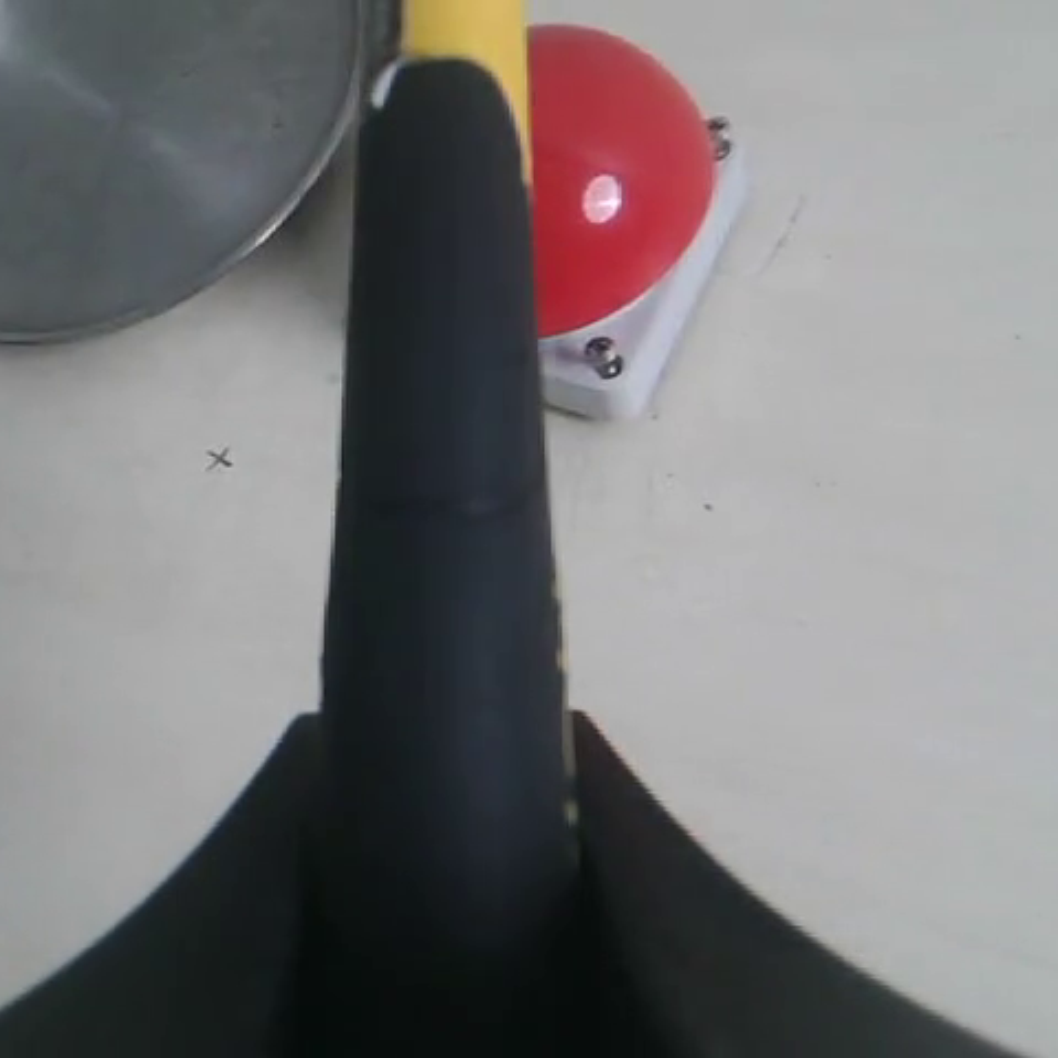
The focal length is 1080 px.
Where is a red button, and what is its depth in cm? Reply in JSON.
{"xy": [620, 166], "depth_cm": 25.8}
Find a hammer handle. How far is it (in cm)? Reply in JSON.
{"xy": [439, 441], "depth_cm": 8.2}
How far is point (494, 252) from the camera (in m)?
0.090
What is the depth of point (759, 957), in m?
0.068
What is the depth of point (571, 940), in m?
0.075
